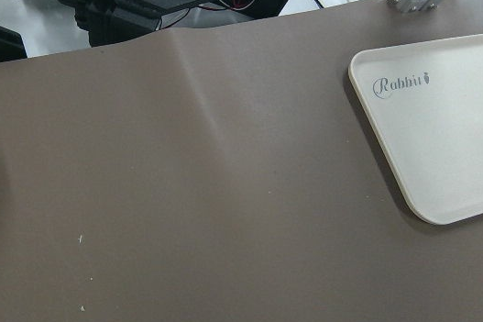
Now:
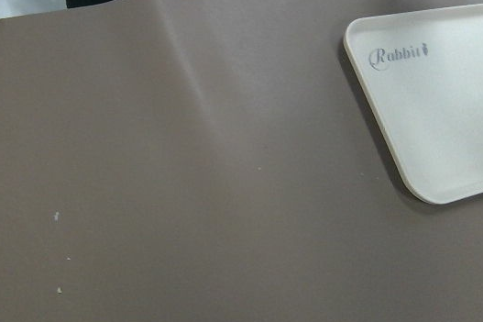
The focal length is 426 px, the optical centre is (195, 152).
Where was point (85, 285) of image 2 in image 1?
[108, 303]
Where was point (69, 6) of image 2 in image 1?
[92, 44]
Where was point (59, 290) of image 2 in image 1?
[82, 308]
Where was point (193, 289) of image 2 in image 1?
[209, 307]
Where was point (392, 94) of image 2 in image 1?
[396, 122]
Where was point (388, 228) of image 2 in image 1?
[394, 250]
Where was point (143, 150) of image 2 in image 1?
[161, 176]
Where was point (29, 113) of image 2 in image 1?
[58, 143]
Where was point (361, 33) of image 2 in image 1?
[365, 64]
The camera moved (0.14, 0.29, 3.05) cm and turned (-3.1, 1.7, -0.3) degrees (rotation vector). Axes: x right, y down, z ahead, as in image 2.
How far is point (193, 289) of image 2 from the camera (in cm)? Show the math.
In image 1: (209, 307)
Lens distortion: small
With the camera's turn undone = (209, 307) rotated by (3.1, -1.7, 0.3) degrees = (195, 281)
Shift in y = 281 - 289 = -8 px, too small to triangulate
Estimated depth: about 36.2 cm
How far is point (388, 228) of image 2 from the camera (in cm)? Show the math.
In image 1: (394, 250)
Lens distortion: small
With the camera's turn undone = (394, 250) rotated by (3.1, -1.7, 0.3) degrees = (376, 226)
Shift in x = 376 - 388 = -12 px
Pixels from centre = 376 - 195 = 181 px
Depth = (focal length * move right - pixels from centre * move ahead) / shift = (426 * 0.14 - 181 * 3.05) / (-12) = (59.64 - 552.05) / (-12) = -492.41 / (-12) = 41.0 cm
